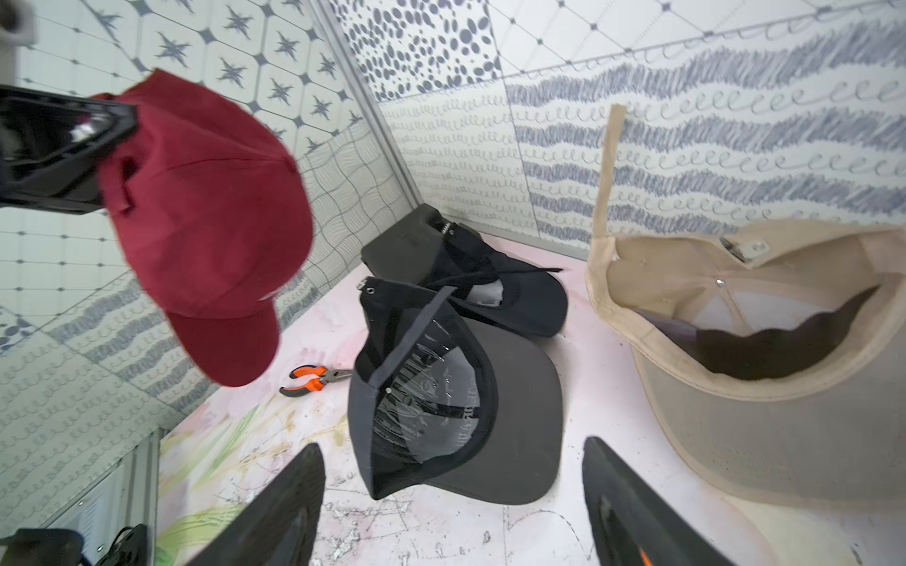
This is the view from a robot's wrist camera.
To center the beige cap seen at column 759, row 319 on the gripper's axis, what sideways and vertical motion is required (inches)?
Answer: The gripper should go 13.0 in right and 4.0 in down.
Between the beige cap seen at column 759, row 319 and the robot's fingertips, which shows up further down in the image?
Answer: In the image, the robot's fingertips appear further down.
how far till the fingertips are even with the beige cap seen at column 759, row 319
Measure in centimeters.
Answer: Approximately 22.4 cm.
